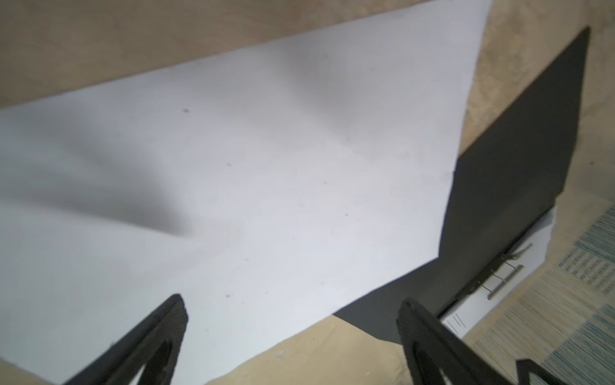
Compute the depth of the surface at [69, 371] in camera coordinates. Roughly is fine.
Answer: 0.12 meters
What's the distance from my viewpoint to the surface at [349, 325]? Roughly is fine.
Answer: 0.24 meters
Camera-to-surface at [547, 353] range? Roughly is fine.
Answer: 0.56 meters
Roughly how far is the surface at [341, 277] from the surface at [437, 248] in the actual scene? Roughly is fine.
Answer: 0.13 meters
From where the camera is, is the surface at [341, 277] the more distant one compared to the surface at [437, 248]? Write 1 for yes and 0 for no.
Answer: 0
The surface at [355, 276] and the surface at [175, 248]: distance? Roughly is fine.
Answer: 0.15 meters
